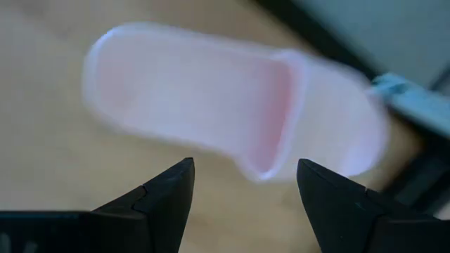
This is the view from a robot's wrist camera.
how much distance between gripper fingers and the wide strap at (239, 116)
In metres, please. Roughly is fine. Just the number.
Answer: 0.08
